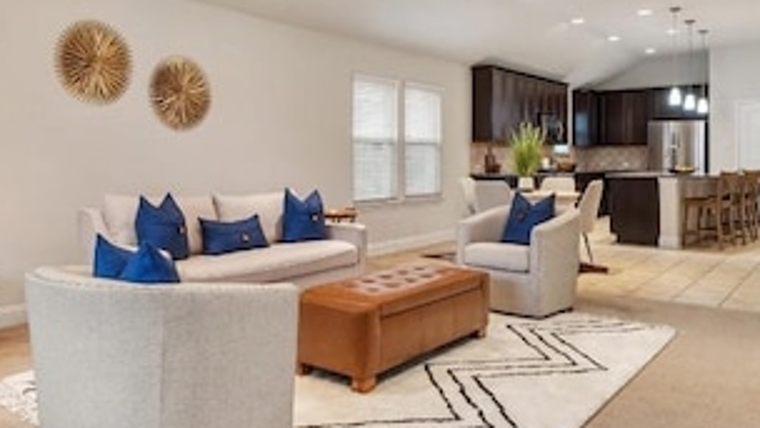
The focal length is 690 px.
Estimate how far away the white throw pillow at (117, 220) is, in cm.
470.7
